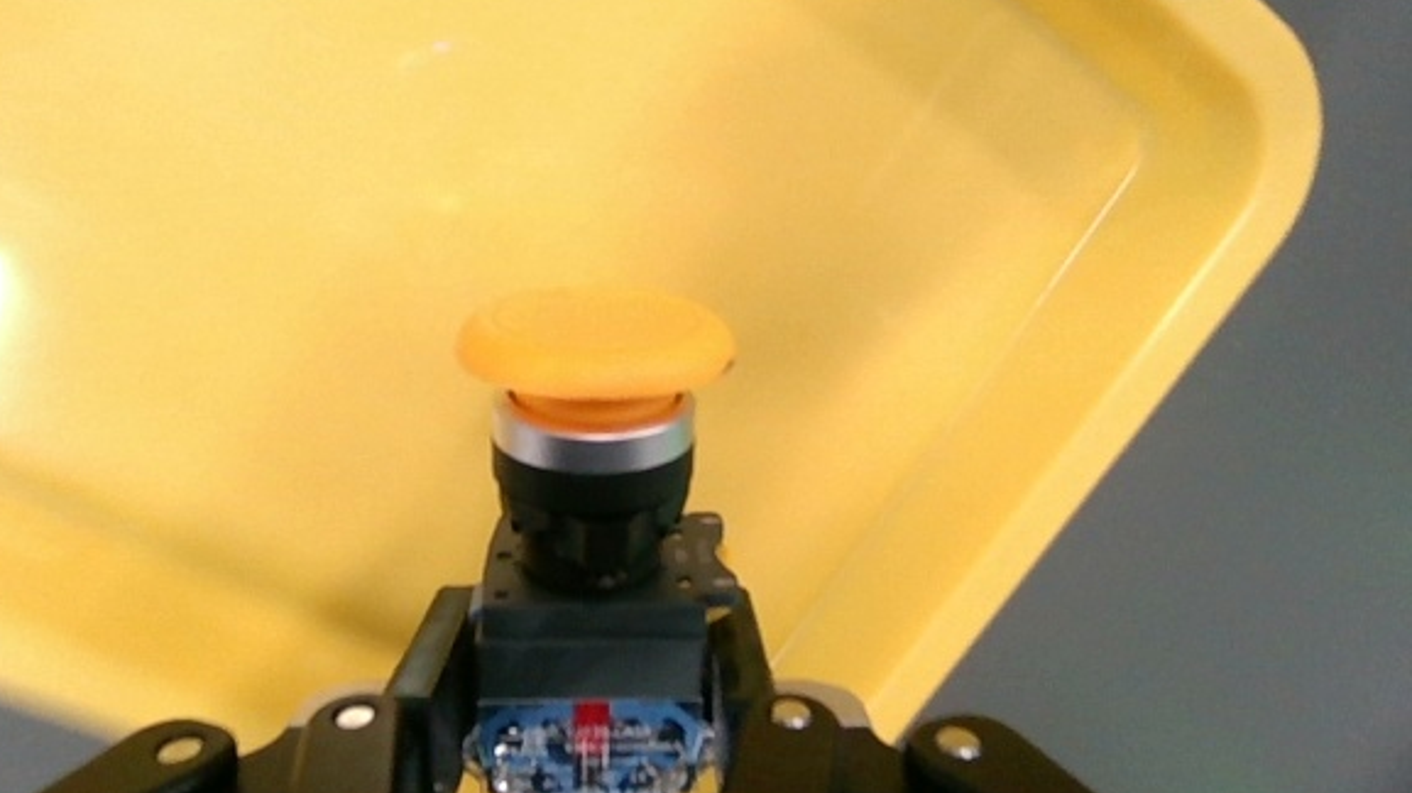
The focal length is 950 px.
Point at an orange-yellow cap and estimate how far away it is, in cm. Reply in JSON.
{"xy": [583, 353], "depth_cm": 13.2}
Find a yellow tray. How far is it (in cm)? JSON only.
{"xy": [272, 47], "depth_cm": 19.4}
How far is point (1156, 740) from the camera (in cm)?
29.7
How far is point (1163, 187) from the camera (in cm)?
22.2
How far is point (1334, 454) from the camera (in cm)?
27.5
